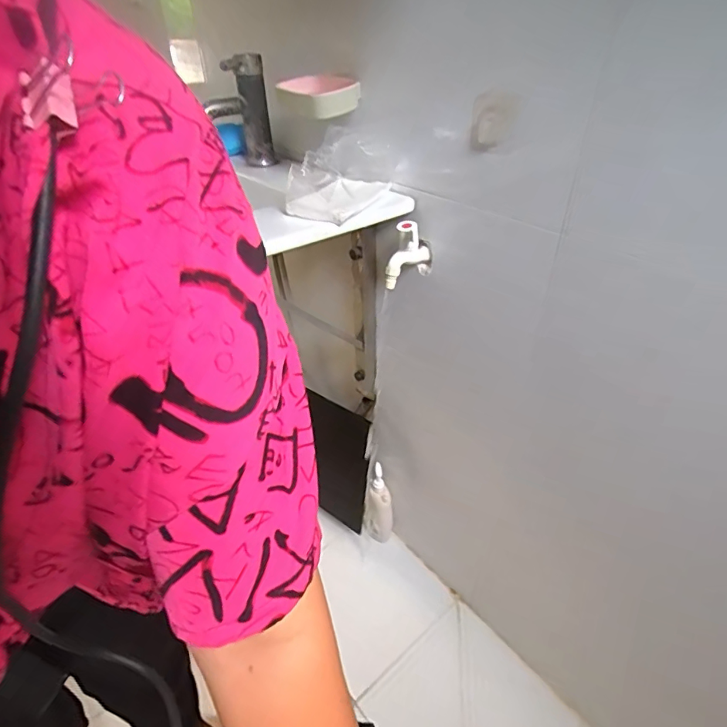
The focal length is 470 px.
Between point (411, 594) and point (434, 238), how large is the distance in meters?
0.77

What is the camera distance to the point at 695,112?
0.29m

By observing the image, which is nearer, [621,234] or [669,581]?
[621,234]

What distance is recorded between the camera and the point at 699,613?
67.1 centimetres

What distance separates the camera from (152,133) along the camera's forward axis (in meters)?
0.16

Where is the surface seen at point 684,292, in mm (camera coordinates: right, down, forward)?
(340, -75, 496)

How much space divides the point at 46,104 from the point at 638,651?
37.28 inches

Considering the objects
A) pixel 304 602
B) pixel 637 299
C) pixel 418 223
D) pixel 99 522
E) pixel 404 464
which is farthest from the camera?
pixel 404 464

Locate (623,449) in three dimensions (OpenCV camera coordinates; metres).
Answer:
(0.371, 0.123, 0.669)

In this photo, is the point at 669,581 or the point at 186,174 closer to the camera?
the point at 186,174

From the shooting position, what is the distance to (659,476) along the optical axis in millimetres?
653

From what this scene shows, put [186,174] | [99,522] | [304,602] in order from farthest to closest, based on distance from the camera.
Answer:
[304,602], [99,522], [186,174]

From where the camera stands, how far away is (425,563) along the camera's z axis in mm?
1061

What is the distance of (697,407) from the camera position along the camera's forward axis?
1.909 ft

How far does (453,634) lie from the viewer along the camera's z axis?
96.3cm

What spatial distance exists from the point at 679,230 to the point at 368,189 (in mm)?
417

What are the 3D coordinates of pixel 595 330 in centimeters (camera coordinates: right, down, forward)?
(29.3, -4.2, 59.1)

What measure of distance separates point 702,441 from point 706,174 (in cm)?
38.1

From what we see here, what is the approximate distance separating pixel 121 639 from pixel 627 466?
71.0 cm

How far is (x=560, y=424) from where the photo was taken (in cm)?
70.7

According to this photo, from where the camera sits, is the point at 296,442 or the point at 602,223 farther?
the point at 602,223

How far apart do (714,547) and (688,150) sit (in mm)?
566

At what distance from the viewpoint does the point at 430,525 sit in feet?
3.31
